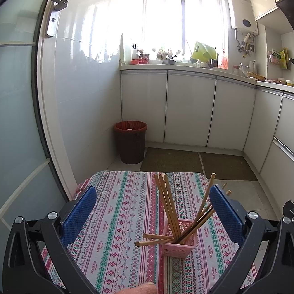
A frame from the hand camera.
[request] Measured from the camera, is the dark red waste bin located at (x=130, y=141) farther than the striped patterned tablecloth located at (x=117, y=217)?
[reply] yep
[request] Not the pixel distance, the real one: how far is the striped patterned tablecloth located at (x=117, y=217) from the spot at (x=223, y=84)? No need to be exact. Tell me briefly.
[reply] That's roughly 1.15 m.
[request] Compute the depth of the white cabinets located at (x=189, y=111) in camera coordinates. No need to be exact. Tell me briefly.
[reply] Depth: 1.09 m.
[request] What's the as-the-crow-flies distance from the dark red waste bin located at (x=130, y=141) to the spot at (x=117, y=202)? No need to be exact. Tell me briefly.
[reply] Somewhere around 0.62 m.
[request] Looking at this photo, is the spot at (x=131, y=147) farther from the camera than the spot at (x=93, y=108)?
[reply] yep
